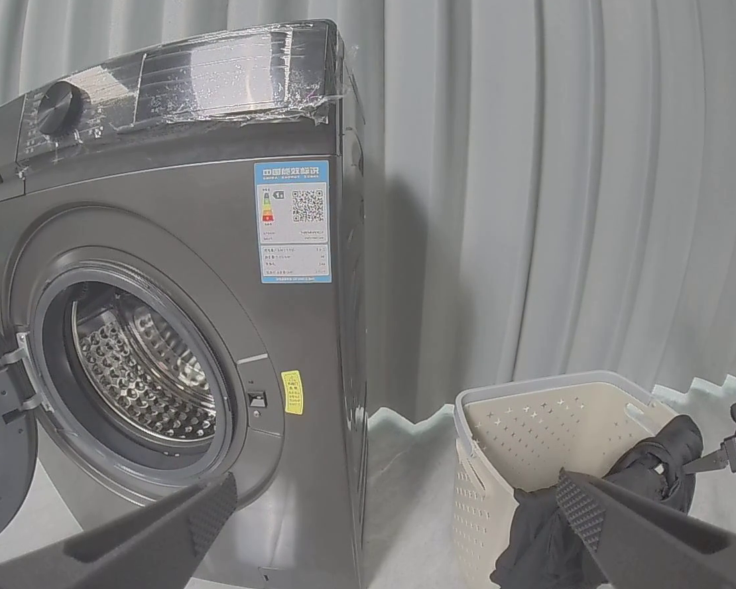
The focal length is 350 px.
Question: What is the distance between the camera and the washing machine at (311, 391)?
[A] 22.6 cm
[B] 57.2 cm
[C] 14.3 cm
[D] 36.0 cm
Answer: [D] 36.0 cm

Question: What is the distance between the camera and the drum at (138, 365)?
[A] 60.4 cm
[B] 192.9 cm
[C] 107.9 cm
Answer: [A] 60.4 cm

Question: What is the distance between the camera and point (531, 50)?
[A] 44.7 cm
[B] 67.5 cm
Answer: [B] 67.5 cm

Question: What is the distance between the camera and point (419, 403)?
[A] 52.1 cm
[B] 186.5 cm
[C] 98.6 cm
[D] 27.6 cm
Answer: [C] 98.6 cm

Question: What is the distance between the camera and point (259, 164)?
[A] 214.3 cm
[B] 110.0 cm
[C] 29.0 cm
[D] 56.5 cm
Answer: [C] 29.0 cm

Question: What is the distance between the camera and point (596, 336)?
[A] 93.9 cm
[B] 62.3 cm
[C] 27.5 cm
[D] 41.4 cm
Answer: [A] 93.9 cm

